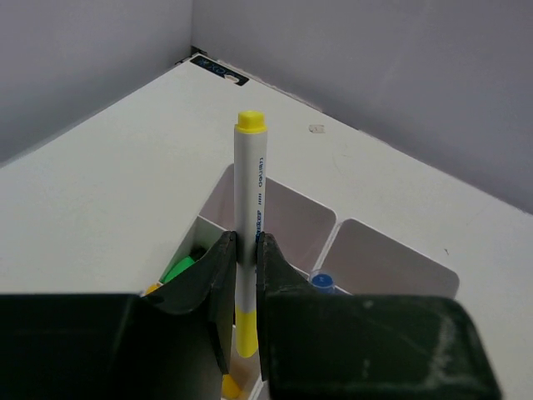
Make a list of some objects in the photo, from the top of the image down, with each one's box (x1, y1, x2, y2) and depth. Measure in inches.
- black label strip: [190, 55, 249, 86]; 23.5 in
- blue capped marker: [310, 271, 336, 294]; 8.4 in

